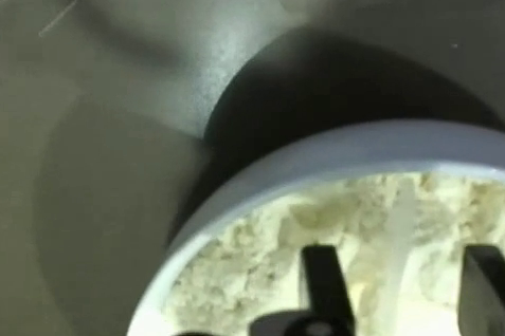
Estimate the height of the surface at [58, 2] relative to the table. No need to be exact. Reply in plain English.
Its height is 0 millimetres.
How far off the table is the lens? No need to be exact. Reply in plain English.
It's 234 millimetres up.
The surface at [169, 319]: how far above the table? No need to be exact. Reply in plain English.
Its height is 65 millimetres.
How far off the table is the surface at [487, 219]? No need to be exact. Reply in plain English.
Its height is 60 millimetres.
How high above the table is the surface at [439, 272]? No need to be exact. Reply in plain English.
Its height is 64 millimetres.
